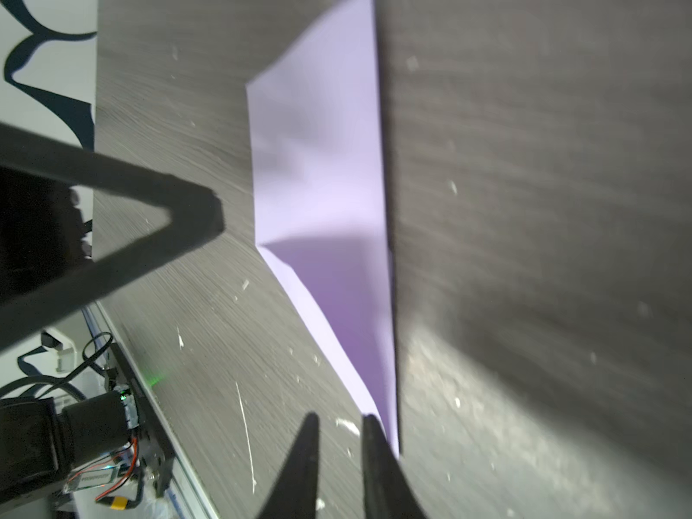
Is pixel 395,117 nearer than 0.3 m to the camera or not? Yes
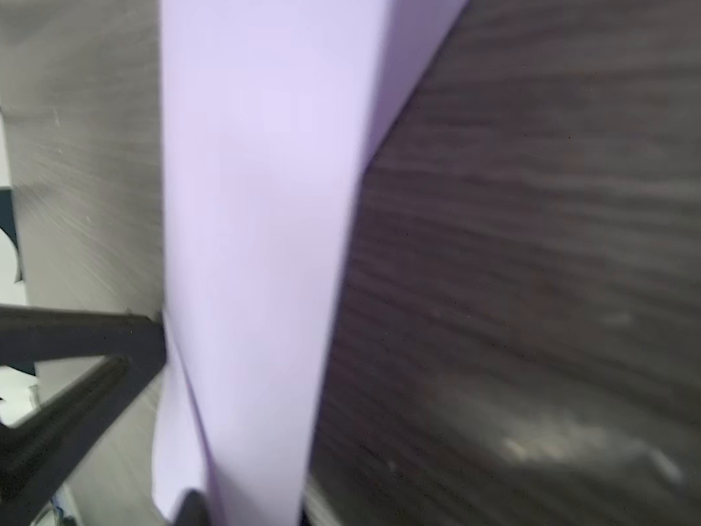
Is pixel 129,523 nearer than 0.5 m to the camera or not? Yes
